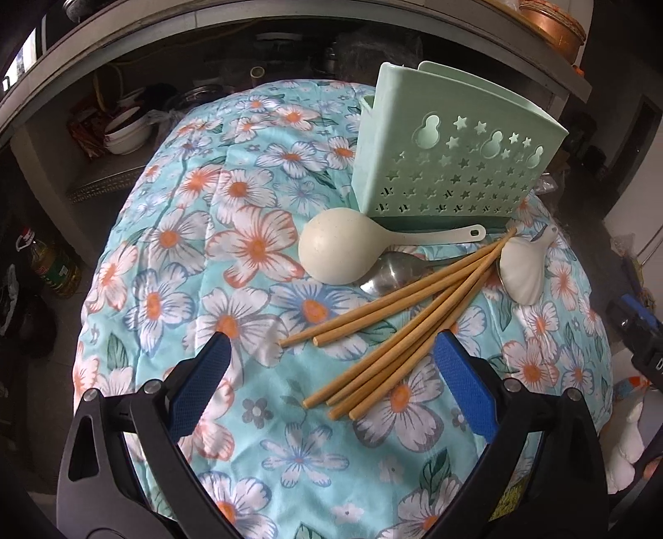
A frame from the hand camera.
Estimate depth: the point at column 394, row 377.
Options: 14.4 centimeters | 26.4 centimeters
14.4 centimeters
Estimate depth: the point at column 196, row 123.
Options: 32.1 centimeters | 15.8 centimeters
32.1 centimeters
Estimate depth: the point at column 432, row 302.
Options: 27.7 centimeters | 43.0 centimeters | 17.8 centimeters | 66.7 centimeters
17.8 centimeters
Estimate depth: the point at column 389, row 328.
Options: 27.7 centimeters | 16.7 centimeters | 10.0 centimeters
16.7 centimeters
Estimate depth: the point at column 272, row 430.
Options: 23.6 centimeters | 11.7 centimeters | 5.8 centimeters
11.7 centimeters
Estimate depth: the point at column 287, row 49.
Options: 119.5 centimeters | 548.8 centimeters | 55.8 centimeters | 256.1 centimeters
55.8 centimeters
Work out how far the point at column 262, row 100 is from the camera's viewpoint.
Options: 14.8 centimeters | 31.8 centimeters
31.8 centimeters
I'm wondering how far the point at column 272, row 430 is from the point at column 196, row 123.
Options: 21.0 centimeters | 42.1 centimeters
42.1 centimeters
